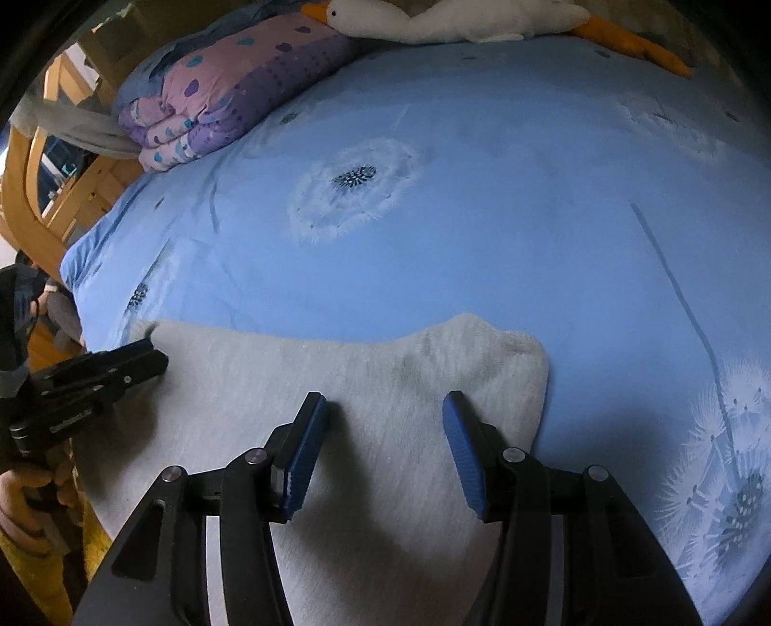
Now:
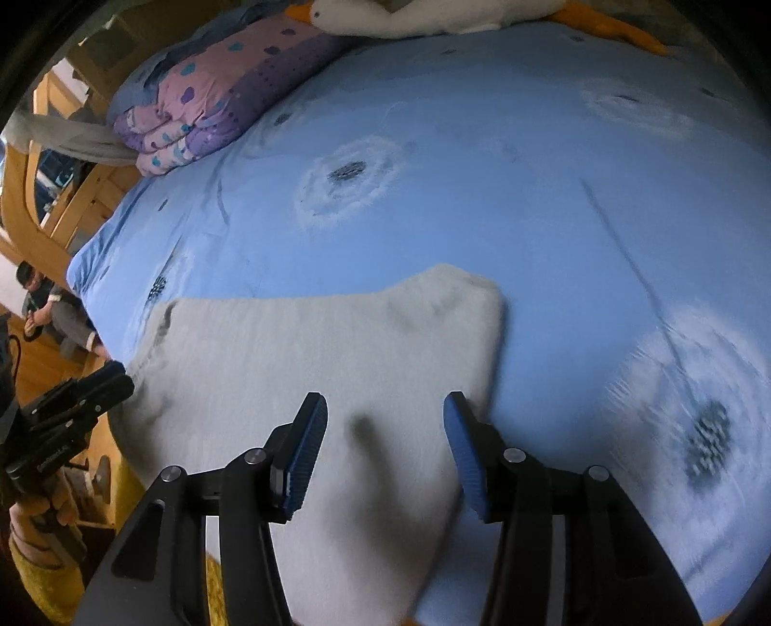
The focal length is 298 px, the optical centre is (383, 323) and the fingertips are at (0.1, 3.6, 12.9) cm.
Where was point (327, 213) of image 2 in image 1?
[326, 225]
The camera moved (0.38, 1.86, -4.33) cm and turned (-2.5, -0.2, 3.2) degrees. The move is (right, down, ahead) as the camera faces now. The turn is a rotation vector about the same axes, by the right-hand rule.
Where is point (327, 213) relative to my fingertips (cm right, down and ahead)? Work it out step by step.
Match in image 1: (326, 225)
Lens distortion: small
Without the rotation = (326, 225) rotated by (2.5, 0.2, -3.2) degrees = (320, 214)
Shift in x = 320 − 327 = -7 px, too small to triangulate
Depth by eye ≈ 25.7 cm
Right of the camera ≈ -5.1 cm
Down from the camera ≈ -10.1 cm
Offset = (right, down, depth) − fingertips = (-5.1, -10.1, 25.7) − (0.1, 3.6, 12.9) = (-5.2, -13.7, 12.8) cm
Between the fingers? no
